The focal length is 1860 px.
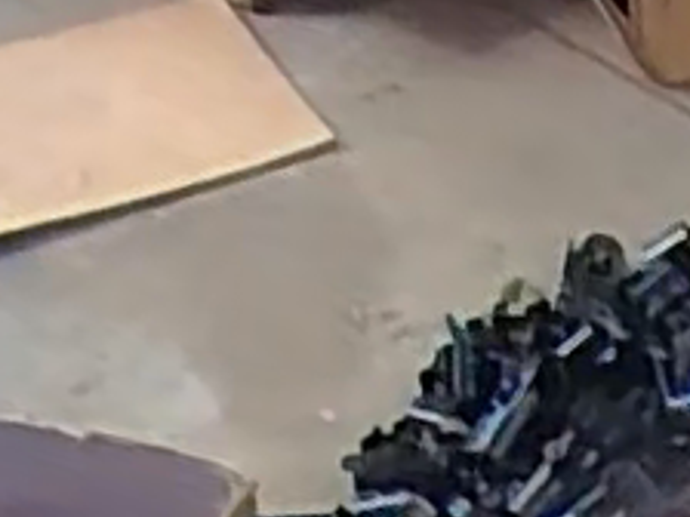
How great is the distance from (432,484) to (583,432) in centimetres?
8.9

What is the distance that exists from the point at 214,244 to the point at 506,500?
1.143 feet

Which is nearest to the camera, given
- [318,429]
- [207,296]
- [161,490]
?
[161,490]

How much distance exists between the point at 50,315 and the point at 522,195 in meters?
0.330

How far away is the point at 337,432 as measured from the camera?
110.6 cm

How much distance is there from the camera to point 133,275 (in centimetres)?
126.8

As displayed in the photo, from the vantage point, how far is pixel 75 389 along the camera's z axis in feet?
3.858

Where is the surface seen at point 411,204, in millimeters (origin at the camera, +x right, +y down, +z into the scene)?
(45, -36, 1259)

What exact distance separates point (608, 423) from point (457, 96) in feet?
1.478

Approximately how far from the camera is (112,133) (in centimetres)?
140.5

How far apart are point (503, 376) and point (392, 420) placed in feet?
0.242

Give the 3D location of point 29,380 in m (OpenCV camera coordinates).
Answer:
(-0.198, 0.077, 1.188)

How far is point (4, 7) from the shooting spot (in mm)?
1652

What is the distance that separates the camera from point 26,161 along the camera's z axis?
1371 mm

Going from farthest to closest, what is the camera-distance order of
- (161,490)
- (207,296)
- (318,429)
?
(207,296)
(318,429)
(161,490)

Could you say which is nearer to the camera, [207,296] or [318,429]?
[318,429]

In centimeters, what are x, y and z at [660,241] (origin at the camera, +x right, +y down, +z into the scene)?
(19.6, -1.1, 114.7)

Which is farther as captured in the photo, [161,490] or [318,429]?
[318,429]

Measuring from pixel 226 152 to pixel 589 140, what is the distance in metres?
0.265

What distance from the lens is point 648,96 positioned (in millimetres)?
1383

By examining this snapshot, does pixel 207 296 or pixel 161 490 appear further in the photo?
pixel 207 296

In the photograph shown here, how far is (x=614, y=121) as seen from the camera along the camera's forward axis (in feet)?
4.454

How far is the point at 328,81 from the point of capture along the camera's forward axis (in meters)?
1.479
